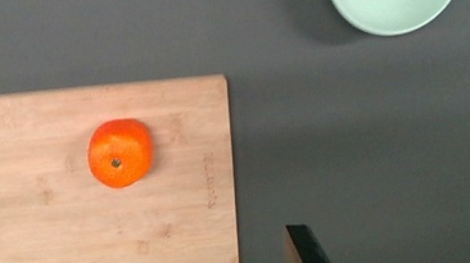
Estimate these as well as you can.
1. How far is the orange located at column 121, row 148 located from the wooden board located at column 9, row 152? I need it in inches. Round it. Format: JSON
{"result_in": 6}
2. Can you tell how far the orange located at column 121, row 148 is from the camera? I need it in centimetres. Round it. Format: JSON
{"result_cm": 50}
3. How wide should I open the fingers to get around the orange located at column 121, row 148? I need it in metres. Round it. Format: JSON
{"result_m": 0.06}
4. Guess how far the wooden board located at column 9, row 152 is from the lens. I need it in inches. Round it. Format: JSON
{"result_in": 22}
